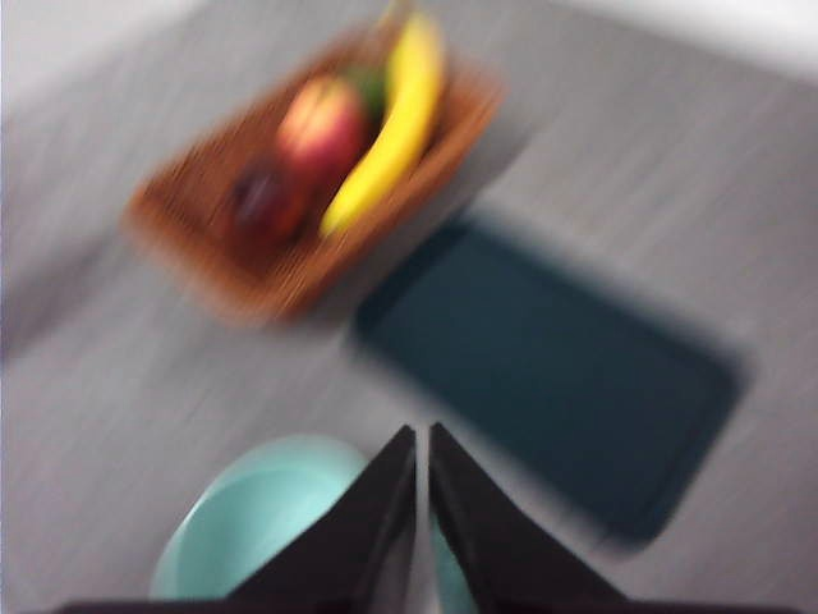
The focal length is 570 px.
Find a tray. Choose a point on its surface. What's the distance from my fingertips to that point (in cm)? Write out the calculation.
Where the fingertips would meet: pixel (423, 443), depth ≈ 12.3 cm
Tray: pixel (550, 371), depth ≈ 42.6 cm
Ahead = object depth - fingertip depth = 42.6 - 12.3 = 30.3 cm
Right of the fingertips ≈ 9.6 cm
Down from the fingertips ≈ 1.9 cm
Distance = sqrt(ahead^2 + right^2 + down^2) = sqrt(30.3^2 + 9.6^2 + 1.9^2) = 31.8 cm
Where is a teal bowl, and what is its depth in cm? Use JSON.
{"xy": [257, 525], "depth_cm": 36.1}
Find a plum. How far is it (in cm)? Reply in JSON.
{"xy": [265, 197], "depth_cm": 47.1}
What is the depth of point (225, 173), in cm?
53.6
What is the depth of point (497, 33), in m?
0.706
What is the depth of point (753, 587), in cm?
33.5
